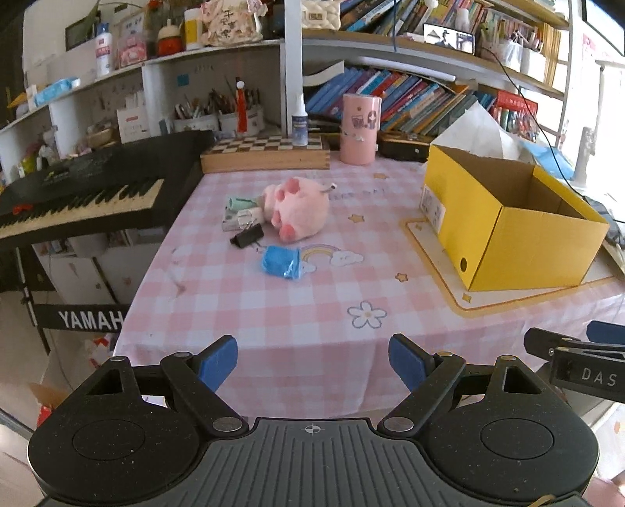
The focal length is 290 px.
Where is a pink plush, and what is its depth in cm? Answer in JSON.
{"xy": [299, 207], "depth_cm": 35.6}
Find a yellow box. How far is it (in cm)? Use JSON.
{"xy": [508, 222], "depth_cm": 25.0}
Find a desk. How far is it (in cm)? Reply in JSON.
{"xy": [274, 304], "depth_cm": 29.8}
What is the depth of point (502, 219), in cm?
24.8
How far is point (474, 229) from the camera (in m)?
0.30
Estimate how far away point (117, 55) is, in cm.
52.2
